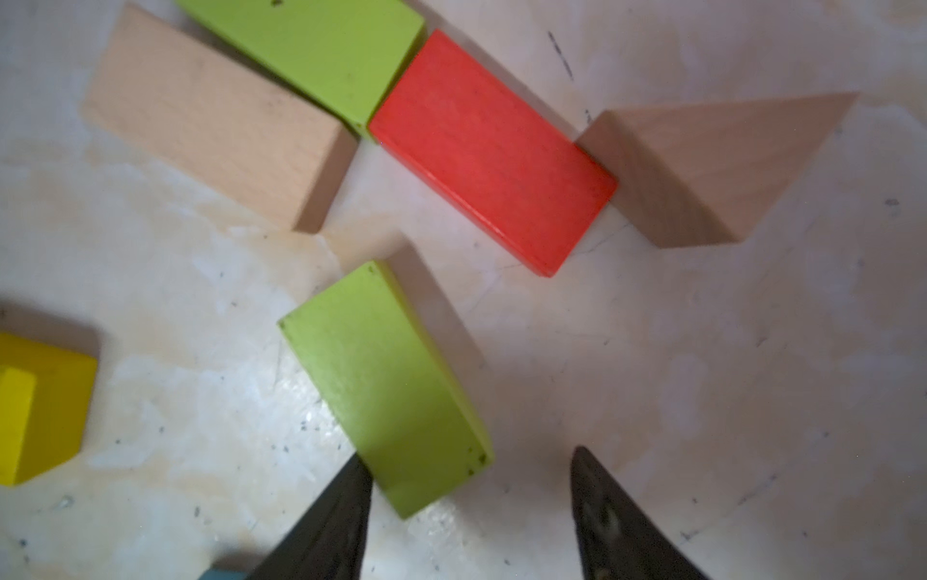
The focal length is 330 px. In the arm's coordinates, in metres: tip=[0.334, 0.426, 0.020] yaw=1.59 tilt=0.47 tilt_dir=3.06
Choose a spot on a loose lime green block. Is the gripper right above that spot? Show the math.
Loose lime green block: pixel (386, 381)
Where the gripper would land: (467, 471)
Gap right in the image ~ -0.022 m
Gap up in the image ~ 0.027 m
Image right, in the arm's axes = (cos(yaw), sin(yaw)) = (cos(1.59), sin(1.59)) = (-0.019, 1.000)
Image up, in the arm's axes = (-sin(yaw), cos(yaw)) = (-1.000, -0.019)
Move = gap right * image right + gap up * image up = -0.022 * (-0.019, 1.000) + 0.027 * (-1.000, -0.019) = (-0.027, -0.023) m
Goal = tip + move = (0.334, 0.426) + (-0.027, -0.023) = (0.307, 0.403) m
Length of the move = sqrt((-0.027)**2 + (-0.023)**2) = 0.035 m
Lined up (within 0.02 m)? 0.035 >= 0.02, so no
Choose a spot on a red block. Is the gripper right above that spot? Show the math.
Red block: pixel (491, 150)
Where the gripper would land: (467, 471)
Gap right in the image ~ 0.005 m
Gap up in the image ~ 0.083 m
Image right, in the arm's axes = (cos(yaw), sin(yaw)) = (cos(1.59), sin(1.59)) = (-0.019, 1.000)
Image up, in the arm's axes = (-sin(yaw), cos(yaw)) = (-1.000, -0.019)
Move = gap right * image right + gap up * image up = 0.005 * (-0.019, 1.000) + 0.083 * (-1.000, -0.019) = (-0.083, 0.003) m
Goal = tip + move = (0.334, 0.426) + (-0.083, 0.003) = (0.251, 0.429) m
Length of the move = sqrt((-0.083)**2 + 0.003**2) = 0.083 m
Lined up (within 0.02 m)? 0.083 >= 0.02, so no
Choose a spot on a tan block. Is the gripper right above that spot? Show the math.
Tan block: pixel (216, 116)
Where the gripper would land: (467, 471)
Gap right in the image ~ -0.065 m
Gap up in the image ~ 0.090 m
Image right, in the arm's axes = (cos(yaw), sin(yaw)) = (cos(1.59), sin(1.59)) = (-0.019, 1.000)
Image up, in the arm's axes = (-sin(yaw), cos(yaw)) = (-1.000, -0.019)
Move = gap right * image right + gap up * image up = -0.065 * (-0.019, 1.000) + 0.090 * (-1.000, -0.019) = (-0.089, -0.067) m
Goal = tip + move = (0.334, 0.426) + (-0.089, -0.067) = (0.245, 0.359) m
Length of the move = sqrt((-0.089)**2 + (-0.067)**2) = 0.111 m
Lined up (within 0.02 m)? 0.111 >= 0.02, so no
